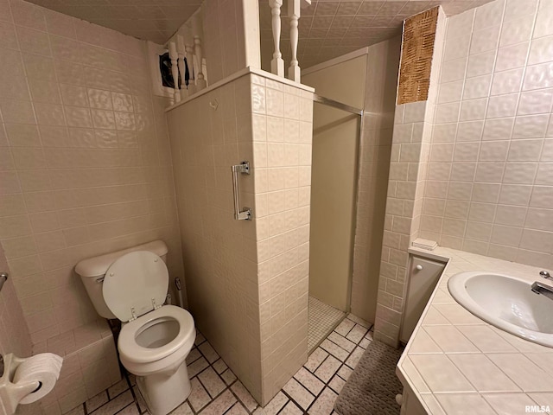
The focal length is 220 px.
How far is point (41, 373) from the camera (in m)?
0.69
